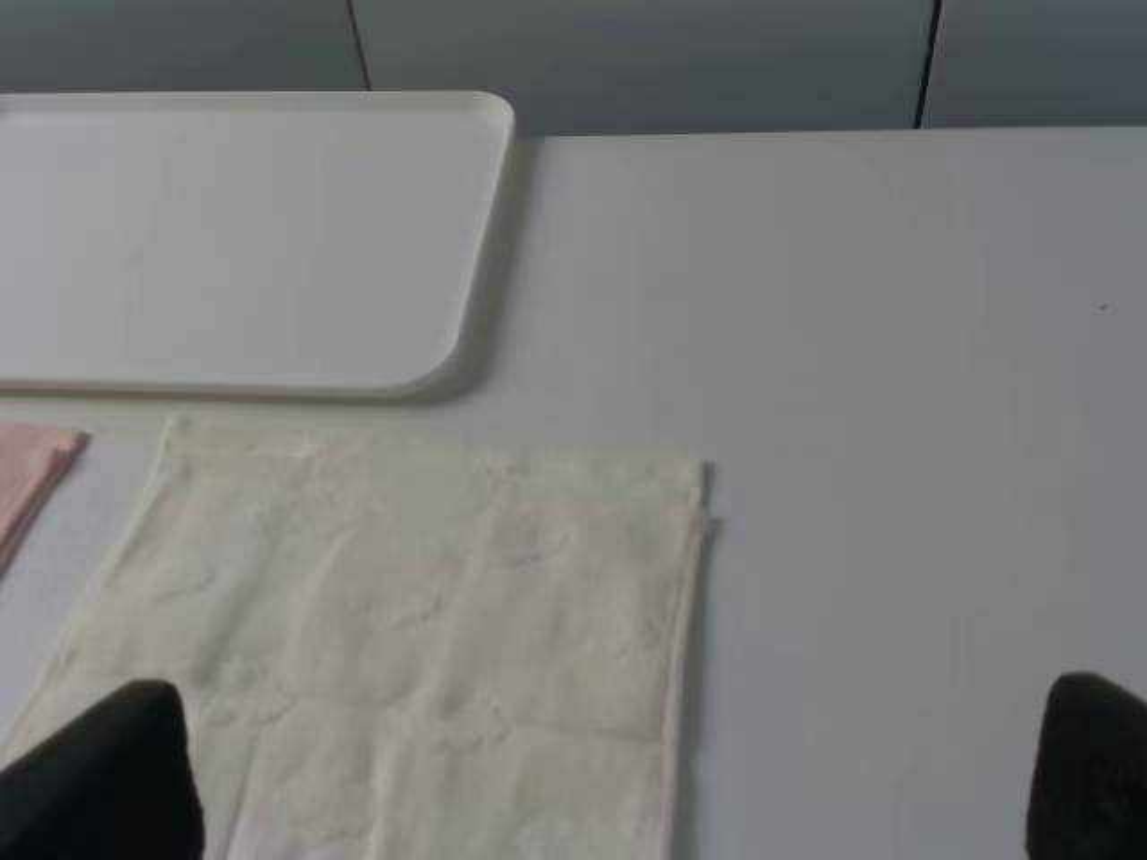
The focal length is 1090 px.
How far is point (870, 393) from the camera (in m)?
0.488
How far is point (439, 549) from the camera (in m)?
0.446
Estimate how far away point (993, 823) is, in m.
0.368
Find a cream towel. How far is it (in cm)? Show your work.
Position in the image: (413, 627)
Edge pixels: (68, 625), (682, 681)
Span in the image = sqrt((682 - 68)^2 + (681 - 625)^2) = 617 px
Physical span ≈ 24.0 cm
Depth = focal length * physical span / span in the image = 1090 * 24.0 / 617 = 42.4 cm
